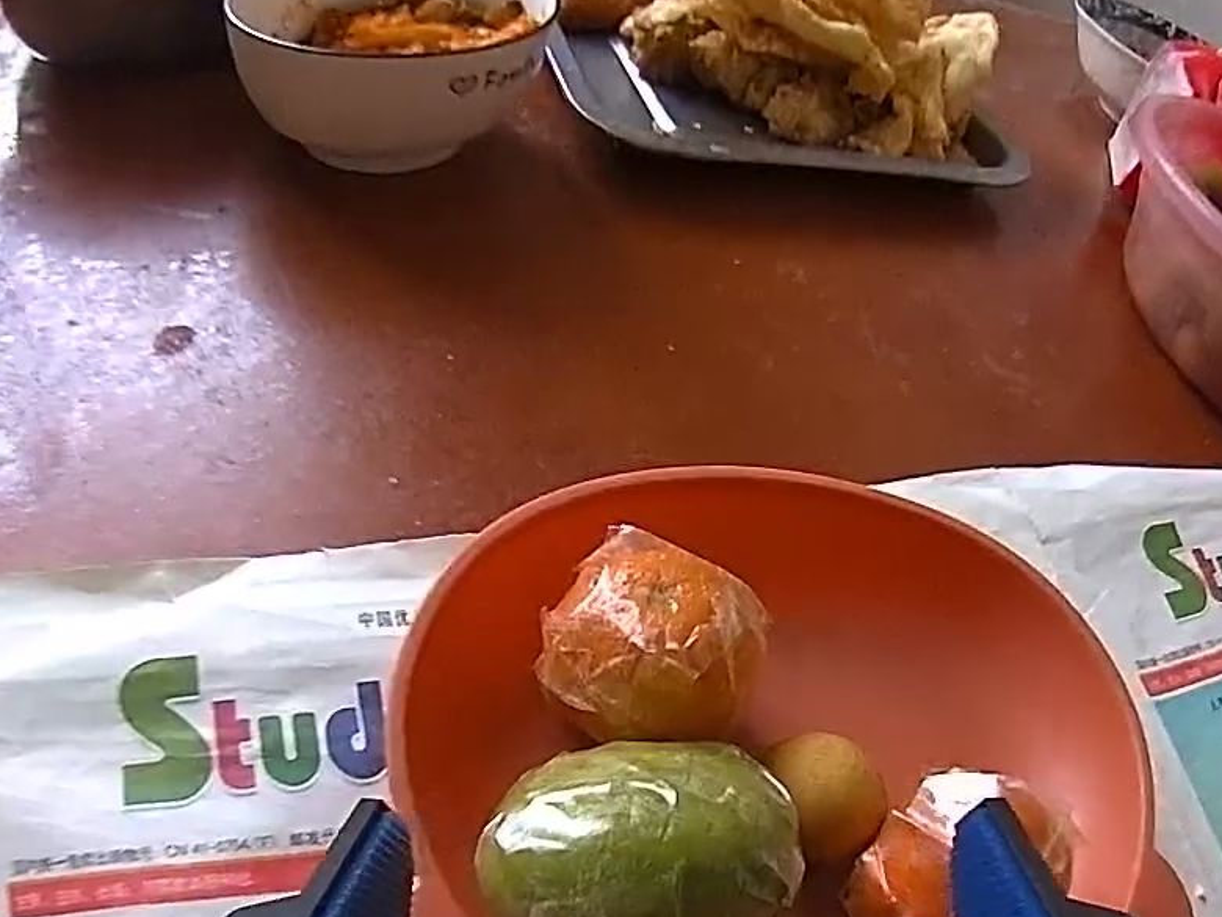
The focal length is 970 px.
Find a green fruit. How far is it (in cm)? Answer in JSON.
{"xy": [629, 866], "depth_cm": 13.7}
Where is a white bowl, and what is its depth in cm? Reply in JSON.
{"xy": [376, 115], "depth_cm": 26.2}
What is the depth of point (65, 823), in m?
0.153
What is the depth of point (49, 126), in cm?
28.6
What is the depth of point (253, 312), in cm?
24.8
